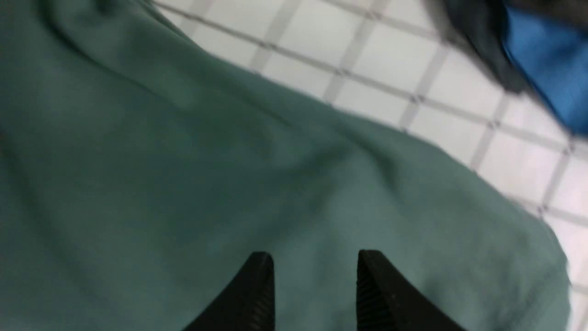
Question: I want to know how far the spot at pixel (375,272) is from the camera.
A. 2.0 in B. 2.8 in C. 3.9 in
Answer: C. 3.9 in

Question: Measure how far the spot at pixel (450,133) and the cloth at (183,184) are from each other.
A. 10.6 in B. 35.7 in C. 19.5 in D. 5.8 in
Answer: D. 5.8 in

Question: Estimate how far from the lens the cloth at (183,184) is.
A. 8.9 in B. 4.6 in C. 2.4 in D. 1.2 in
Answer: A. 8.9 in

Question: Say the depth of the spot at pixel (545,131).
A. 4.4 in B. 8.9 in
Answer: B. 8.9 in

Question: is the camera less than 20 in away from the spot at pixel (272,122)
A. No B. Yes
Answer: B. Yes

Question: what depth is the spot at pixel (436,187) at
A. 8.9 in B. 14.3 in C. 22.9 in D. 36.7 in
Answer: A. 8.9 in

